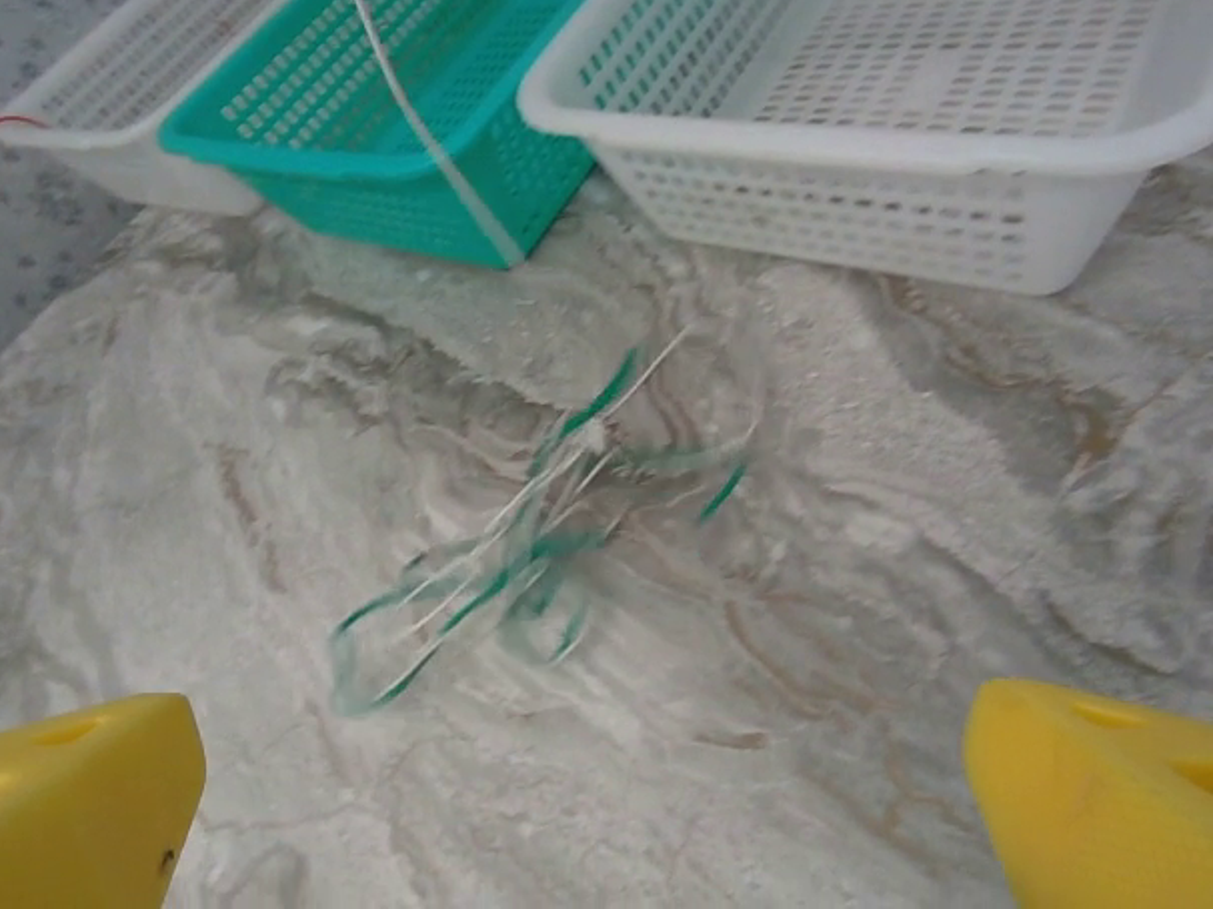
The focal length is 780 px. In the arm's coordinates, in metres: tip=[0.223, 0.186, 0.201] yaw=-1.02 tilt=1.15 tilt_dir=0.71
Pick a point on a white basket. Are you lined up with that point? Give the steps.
White basket: at (929, 113)
Going straight down, the gripper lands: below the picture
Error right in the picture ≈ 0.132 m
Error up in the picture ≈ 0.339 m
Picture right, in the arm's axes = (cos(yaw), sin(yaw)) = (cos(-1.02), sin(-1.02)) = (0.523, -0.852)
Picture up, in the arm's axes = (-sin(yaw), cos(yaw)) = (0.852, 0.523)
Move = error right × picture right + error up × picture up = 0.132 × (0.523, -0.852) + 0.339 × (0.852, 0.523) = (0.358, 0.065) m
Target = tip + move = (0.223, 0.186) + (0.358, 0.065) = (0.581, 0.251) m
Distance to move = √(0.358² + 0.065²) = 0.364 m
Lined up (within 0.02 m)? 0.364 ≥ 0.02, so no
